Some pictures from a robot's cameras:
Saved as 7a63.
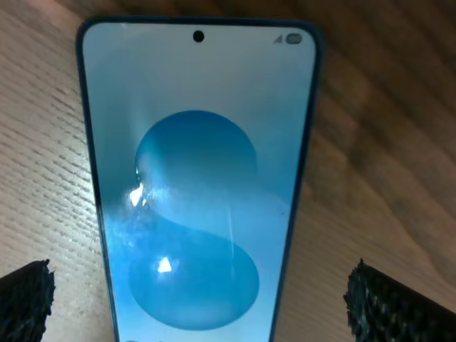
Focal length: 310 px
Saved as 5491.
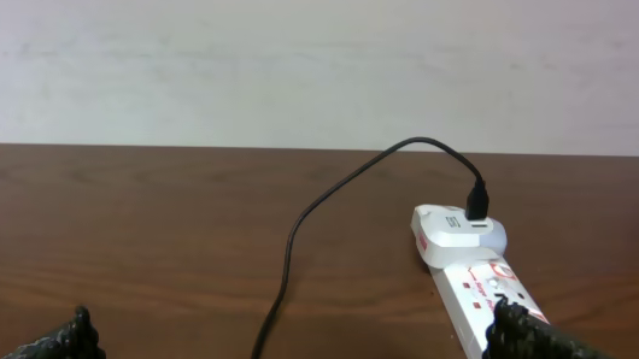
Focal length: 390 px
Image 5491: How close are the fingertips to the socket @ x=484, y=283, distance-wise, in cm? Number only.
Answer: 26.0
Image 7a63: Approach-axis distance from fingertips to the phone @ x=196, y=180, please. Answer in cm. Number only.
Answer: 2.8
